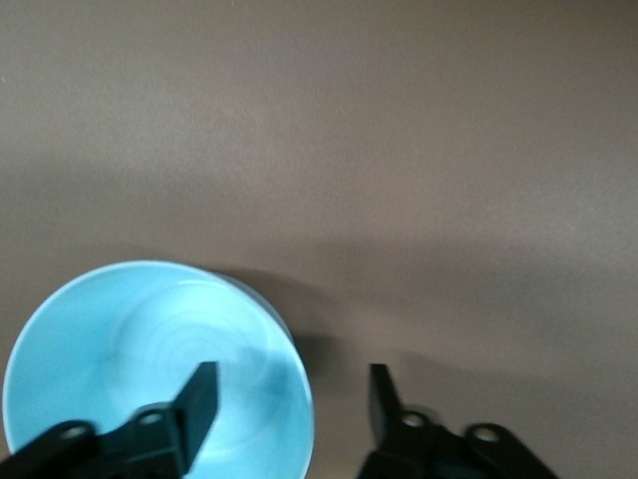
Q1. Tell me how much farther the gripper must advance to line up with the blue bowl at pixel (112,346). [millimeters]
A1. 14 mm.

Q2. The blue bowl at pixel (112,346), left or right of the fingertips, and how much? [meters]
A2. Left by 0.085 m.

